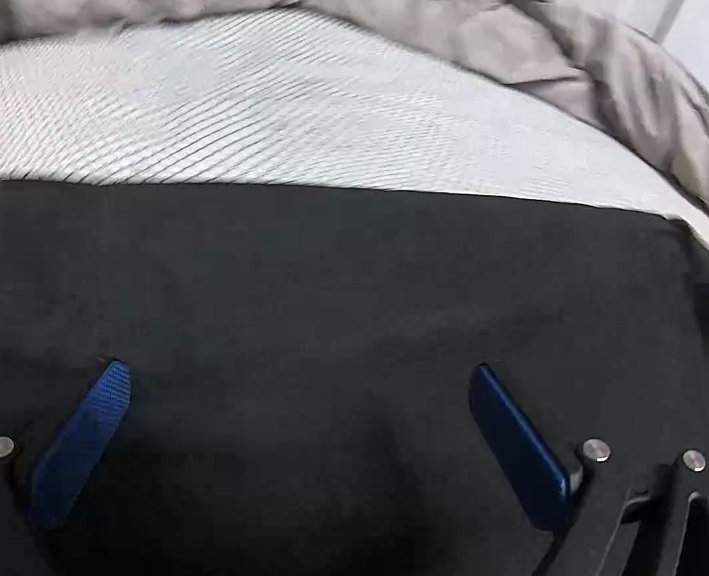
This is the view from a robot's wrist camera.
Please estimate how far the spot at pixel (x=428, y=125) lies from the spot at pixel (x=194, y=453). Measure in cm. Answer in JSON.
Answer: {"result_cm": 34.4}
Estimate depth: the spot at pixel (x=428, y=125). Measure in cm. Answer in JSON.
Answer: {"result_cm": 36.4}
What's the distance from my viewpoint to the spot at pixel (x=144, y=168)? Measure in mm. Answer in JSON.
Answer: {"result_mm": 212}
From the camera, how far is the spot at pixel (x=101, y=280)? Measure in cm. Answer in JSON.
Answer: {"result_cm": 15.1}
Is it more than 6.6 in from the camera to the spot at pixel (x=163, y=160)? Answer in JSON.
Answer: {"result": true}
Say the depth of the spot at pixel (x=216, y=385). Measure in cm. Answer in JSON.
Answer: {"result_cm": 13.9}
